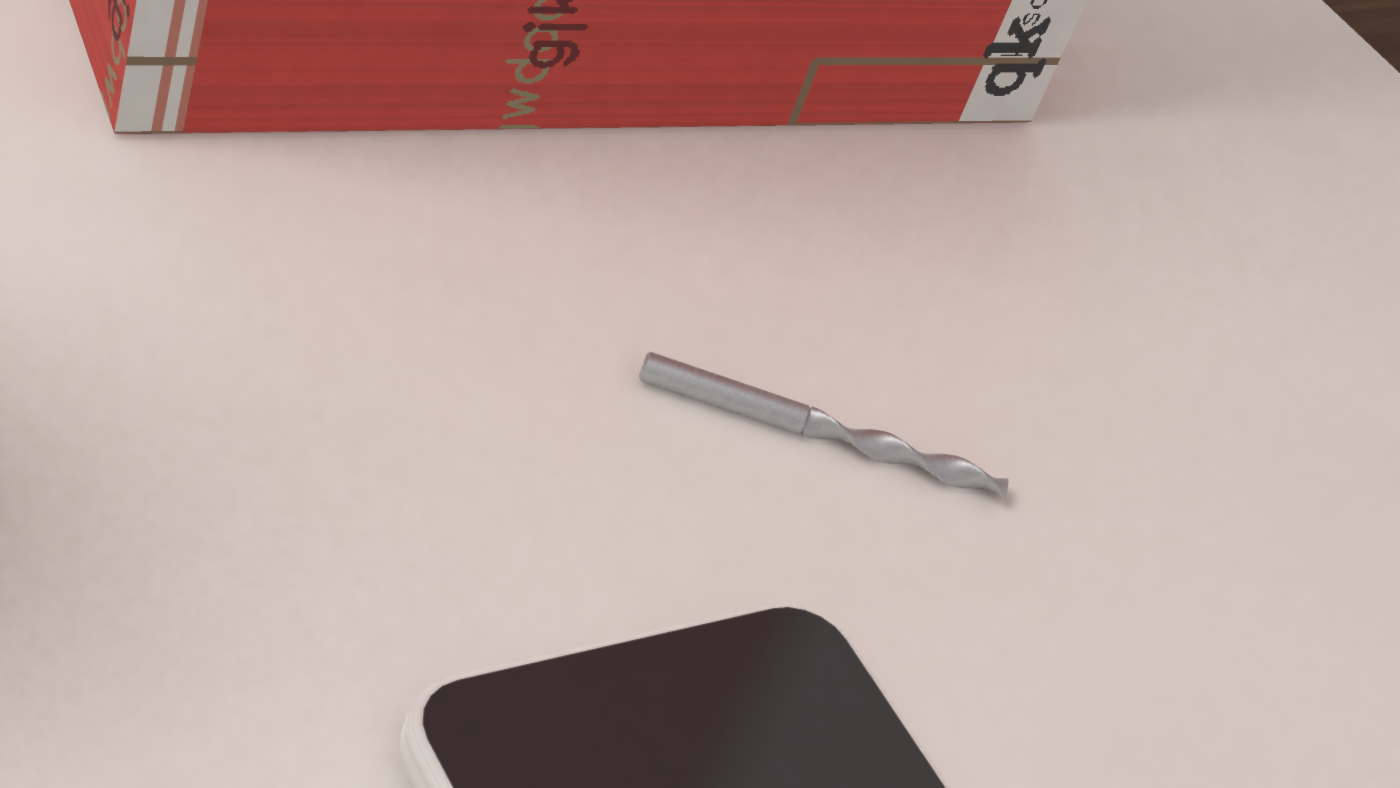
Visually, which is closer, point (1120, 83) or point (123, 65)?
point (123, 65)

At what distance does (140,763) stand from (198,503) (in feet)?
0.169

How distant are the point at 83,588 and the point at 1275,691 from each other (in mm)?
198

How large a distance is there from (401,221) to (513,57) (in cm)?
4.0

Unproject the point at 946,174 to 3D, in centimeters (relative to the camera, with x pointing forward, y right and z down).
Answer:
(51.6, 5.0, -4.4)

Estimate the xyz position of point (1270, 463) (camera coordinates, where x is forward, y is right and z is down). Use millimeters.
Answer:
(477, 107, 13)

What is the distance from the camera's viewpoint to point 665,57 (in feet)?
1.592

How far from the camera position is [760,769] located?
0.375 m

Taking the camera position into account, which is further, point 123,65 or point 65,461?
point 123,65

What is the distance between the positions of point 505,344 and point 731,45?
86mm

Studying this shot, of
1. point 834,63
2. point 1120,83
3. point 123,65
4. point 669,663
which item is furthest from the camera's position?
point 1120,83

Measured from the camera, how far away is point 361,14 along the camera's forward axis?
0.451 m

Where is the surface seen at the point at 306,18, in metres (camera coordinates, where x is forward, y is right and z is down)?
(0.447, -0.069, -0.066)

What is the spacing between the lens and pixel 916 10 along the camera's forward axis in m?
0.501

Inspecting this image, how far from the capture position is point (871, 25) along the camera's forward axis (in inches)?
19.66

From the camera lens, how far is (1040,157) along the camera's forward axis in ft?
1.738

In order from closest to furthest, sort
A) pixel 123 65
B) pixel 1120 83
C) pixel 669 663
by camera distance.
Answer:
1. pixel 669 663
2. pixel 123 65
3. pixel 1120 83

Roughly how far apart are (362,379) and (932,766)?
115 millimetres

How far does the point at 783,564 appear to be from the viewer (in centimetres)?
42.0

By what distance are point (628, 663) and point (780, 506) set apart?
0.187 ft

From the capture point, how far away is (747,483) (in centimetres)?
43.2

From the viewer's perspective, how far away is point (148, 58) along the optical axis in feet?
1.446

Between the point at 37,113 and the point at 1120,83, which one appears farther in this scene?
the point at 1120,83
